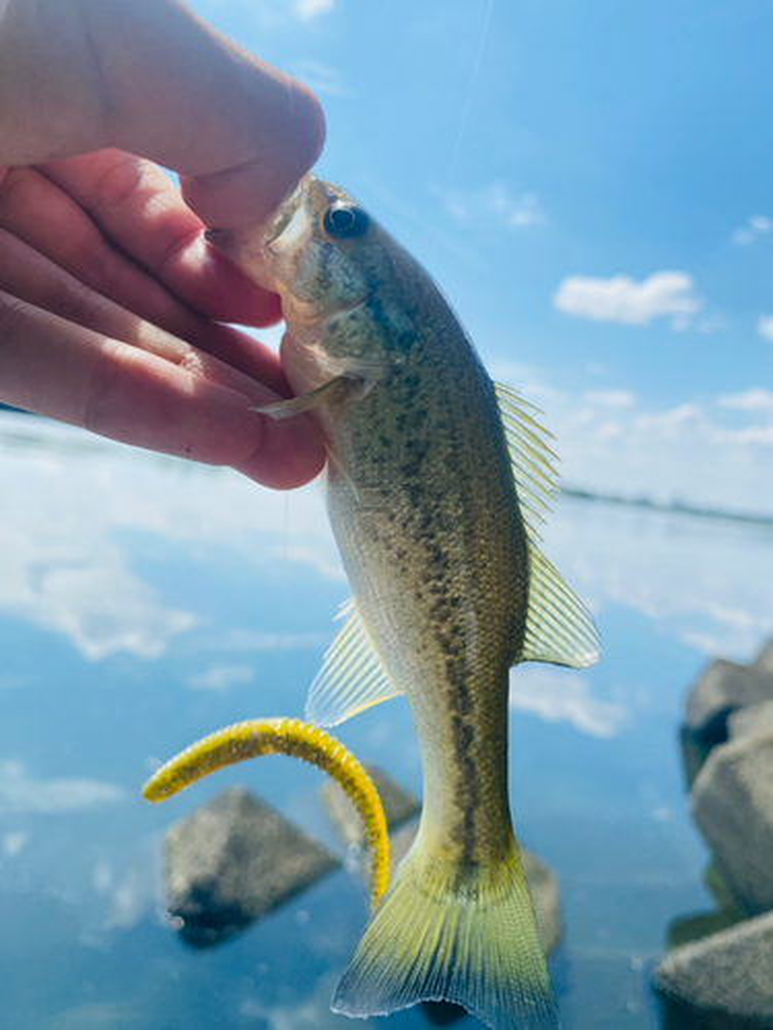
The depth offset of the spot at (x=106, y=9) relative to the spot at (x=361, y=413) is -2.4 inches.
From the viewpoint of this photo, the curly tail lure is 8.8 inches away.
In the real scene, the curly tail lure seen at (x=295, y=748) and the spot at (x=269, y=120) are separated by 7.7 inches, point to point.
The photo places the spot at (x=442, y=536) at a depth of 10.2 inches.
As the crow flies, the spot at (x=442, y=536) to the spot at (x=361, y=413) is 2.1 inches.
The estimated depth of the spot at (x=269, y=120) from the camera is 9.3 inches.
